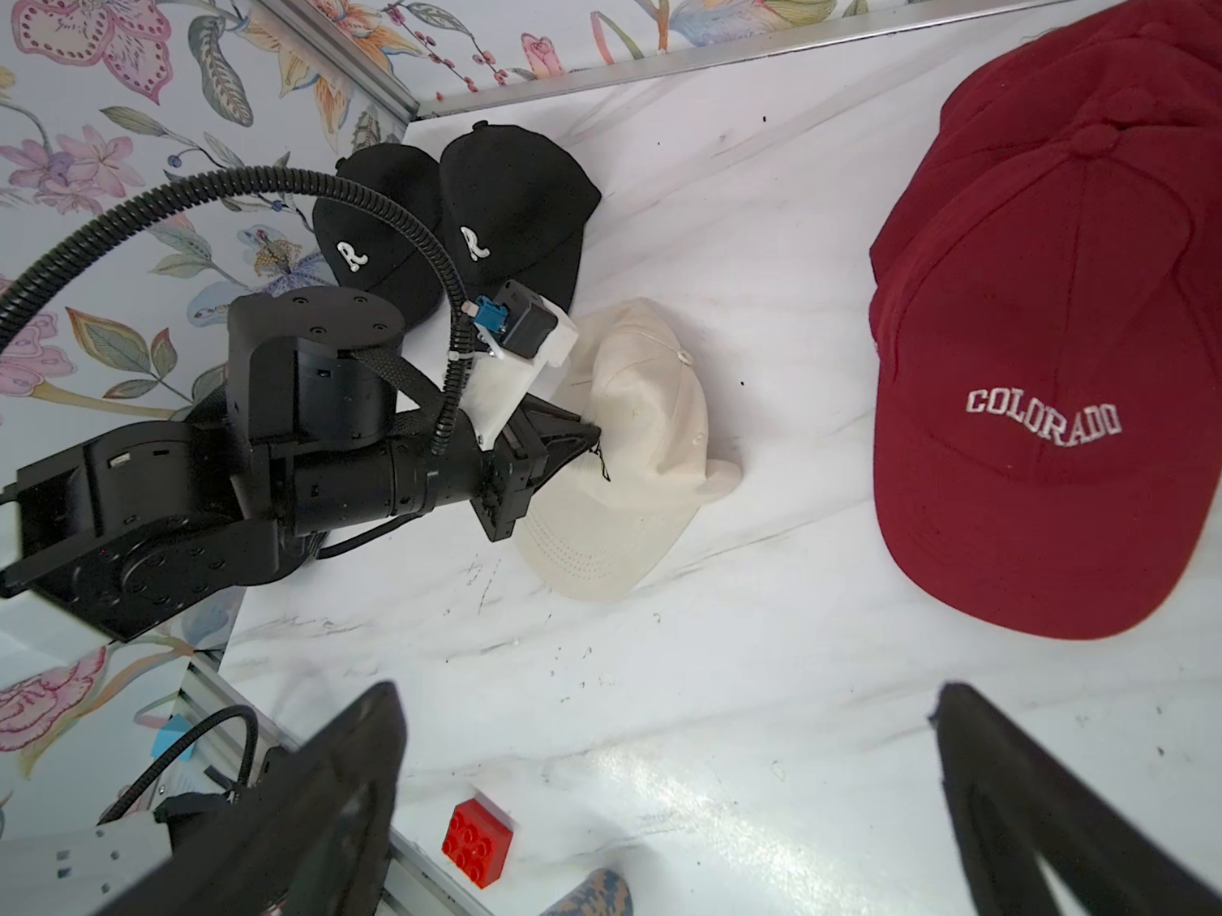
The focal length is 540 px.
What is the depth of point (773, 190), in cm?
45.7
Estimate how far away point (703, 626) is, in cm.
39.4
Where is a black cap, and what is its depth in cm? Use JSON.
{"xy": [520, 198], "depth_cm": 49.7}
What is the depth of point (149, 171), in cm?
58.3
